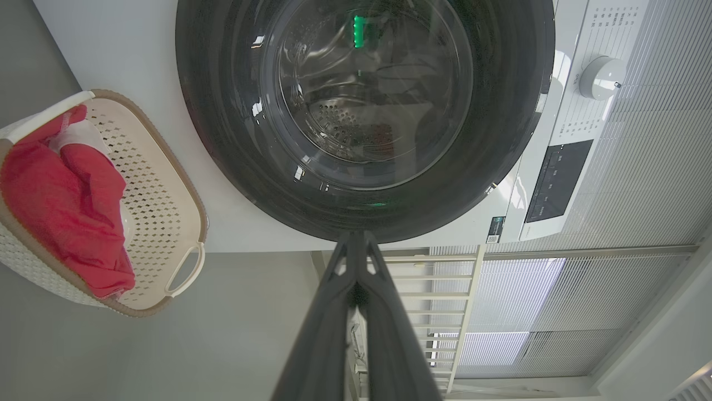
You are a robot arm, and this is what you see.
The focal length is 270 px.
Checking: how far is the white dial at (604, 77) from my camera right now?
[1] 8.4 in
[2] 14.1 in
2
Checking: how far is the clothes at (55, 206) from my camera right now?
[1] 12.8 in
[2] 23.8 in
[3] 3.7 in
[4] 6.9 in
1
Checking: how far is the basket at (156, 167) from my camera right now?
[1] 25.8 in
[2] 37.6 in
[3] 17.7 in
3
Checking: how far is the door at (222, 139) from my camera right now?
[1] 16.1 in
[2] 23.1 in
1
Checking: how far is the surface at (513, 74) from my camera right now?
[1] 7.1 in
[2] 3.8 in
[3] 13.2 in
3
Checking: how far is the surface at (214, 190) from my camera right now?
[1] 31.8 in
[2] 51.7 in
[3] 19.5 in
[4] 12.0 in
3
